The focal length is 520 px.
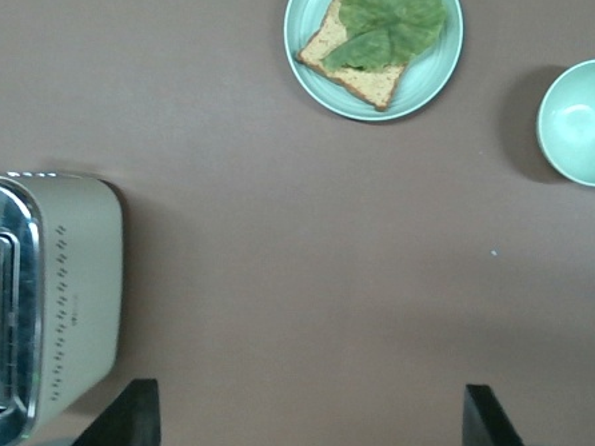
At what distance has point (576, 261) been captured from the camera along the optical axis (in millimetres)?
587

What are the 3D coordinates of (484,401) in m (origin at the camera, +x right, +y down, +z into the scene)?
(0.049, 0.047, 0.133)

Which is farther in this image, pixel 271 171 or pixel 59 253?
pixel 271 171

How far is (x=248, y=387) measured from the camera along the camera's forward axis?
2.101 ft

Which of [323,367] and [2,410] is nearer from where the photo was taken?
[2,410]

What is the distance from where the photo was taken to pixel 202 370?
25.40 inches

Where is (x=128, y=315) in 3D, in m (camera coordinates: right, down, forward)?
(-0.204, 0.113, 0.650)

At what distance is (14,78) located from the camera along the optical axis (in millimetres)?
645

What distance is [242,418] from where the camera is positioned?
2.113ft

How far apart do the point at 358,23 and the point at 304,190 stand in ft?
0.655

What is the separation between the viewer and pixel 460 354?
23.99 inches

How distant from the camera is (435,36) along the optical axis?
0.569 meters

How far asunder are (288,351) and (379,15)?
1.335 ft

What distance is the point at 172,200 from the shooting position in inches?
24.99

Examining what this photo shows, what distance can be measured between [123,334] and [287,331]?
0.660 feet

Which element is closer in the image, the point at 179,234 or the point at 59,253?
the point at 59,253

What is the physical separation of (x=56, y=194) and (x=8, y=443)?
0.234m

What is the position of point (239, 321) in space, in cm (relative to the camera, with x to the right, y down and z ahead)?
(-6.9, 11.8, 63.6)

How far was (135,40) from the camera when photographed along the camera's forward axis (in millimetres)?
626

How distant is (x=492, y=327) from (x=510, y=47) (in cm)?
33.2

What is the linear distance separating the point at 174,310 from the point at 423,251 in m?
0.309
